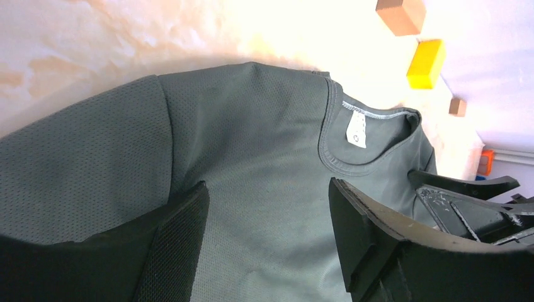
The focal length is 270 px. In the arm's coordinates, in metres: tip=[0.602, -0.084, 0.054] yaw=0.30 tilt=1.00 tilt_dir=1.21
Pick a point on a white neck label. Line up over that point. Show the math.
White neck label: pixel (356, 131)
Where the gripper would land: (242, 178)
Offset right in the picture ≈ 0.128 m
Offset up in the picture ≈ 0.023 m
Picture right, in the arm's axes = (cos(yaw), sin(yaw)) = (cos(0.30), sin(0.30)) = (0.955, 0.296)
Picture up, in the arm's axes = (-sin(yaw), cos(yaw)) = (-0.296, 0.955)
Move = offset right × picture right + offset up × picture up = 0.128 × (0.955, 0.296) + 0.023 × (-0.296, 0.955) = (0.115, 0.060) m
Target = tip + move = (0.602, -0.084) + (0.115, 0.060) = (0.717, -0.024) m
Distance to move = √(0.115² + 0.060²) = 0.130 m
Lined up before the move (within 0.02 m)? 0.130 ≥ 0.02, so no
